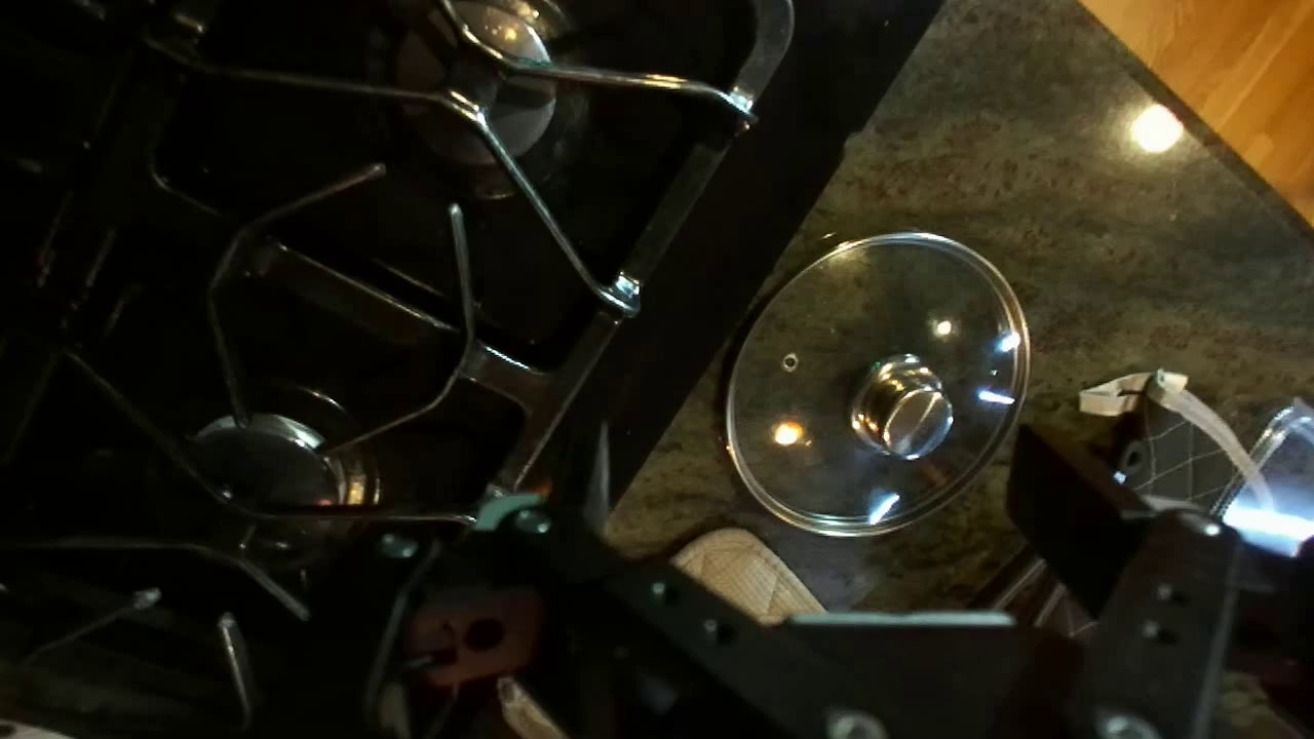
<question>i wonder if the lid at column 883, row 365 is wider than 36cm
A. Yes
B. No</question>
<answer>B.</answer>
<question>How broad is the shiny metal knob at column 900, row 412?
A. 5.4cm
B. 21.0cm
C. 10.6cm</question>
<answer>A.</answer>
<question>how far is the shiny metal knob at column 900, row 412 from the lid at column 883, row 365 in real life
A. 3.7cm
B. 6.5cm</question>
<answer>A.</answer>
<question>What's the range from the camera to the shiny metal knob at column 900, row 412?
A. 163.0cm
B. 40.8cm
C. 81.5cm</question>
<answer>B.</answer>
